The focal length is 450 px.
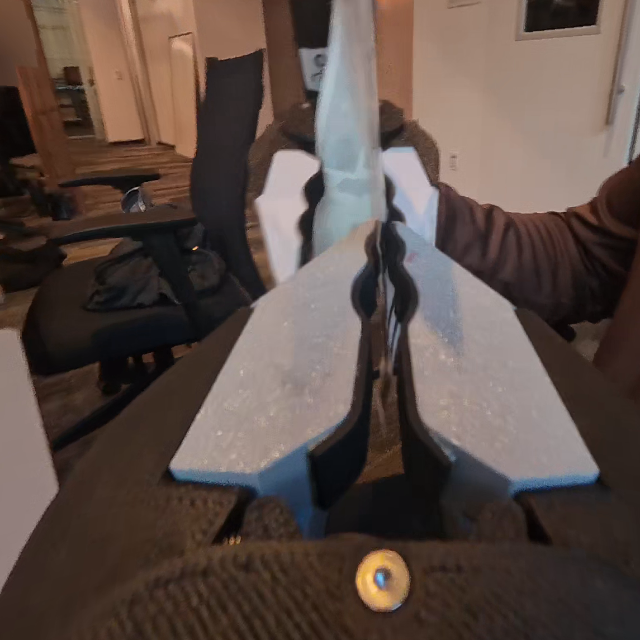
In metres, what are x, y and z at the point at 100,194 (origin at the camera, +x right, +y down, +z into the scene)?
(-1.832, -1.112, 4.089)

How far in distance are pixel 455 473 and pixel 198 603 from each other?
3.7 centimetres

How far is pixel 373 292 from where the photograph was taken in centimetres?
11.2

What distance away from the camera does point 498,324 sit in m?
0.087

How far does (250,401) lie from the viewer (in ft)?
0.262

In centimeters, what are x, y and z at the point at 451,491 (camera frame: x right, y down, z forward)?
(2.1, 2.7, 7.2)

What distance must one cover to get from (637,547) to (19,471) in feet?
1.312

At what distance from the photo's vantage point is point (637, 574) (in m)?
0.053

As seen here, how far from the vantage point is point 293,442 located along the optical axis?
0.073m

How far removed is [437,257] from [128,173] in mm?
1364

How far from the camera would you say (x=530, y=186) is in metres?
2.292

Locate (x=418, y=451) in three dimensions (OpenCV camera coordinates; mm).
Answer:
(16, 20, 73)

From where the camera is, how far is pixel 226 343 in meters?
0.091

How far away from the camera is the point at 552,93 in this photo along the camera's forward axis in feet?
6.597

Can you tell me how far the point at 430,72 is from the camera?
2629 millimetres
